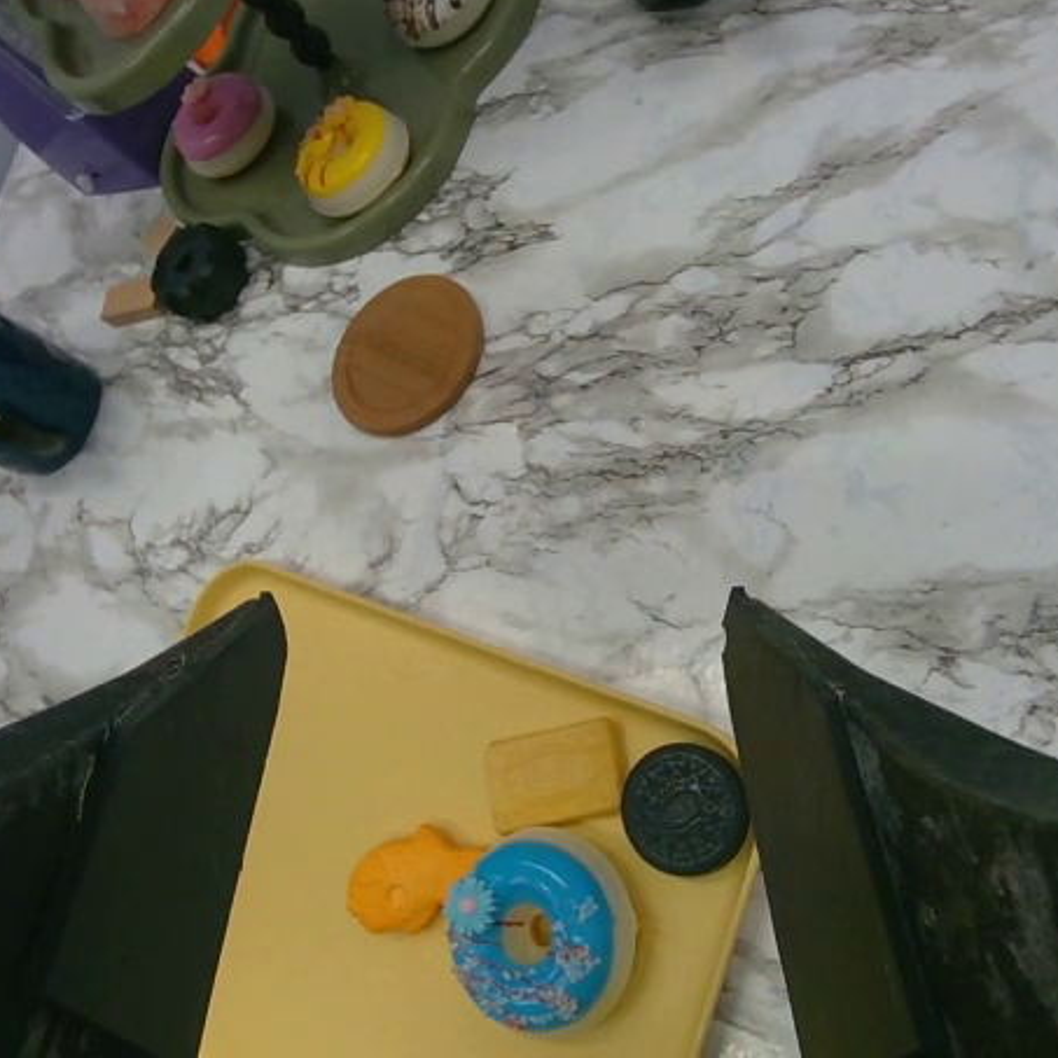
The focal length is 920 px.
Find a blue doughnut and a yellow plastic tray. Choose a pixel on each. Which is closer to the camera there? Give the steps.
Blue doughnut: pixel (540, 916), depth ≈ 32.4 cm
Yellow plastic tray: pixel (395, 701), depth ≈ 40.8 cm
Compare the depths: 32.4 < 40.8
Closer to the camera: blue doughnut
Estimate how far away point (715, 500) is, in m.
0.37
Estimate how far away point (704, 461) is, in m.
0.38
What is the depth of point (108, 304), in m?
0.60
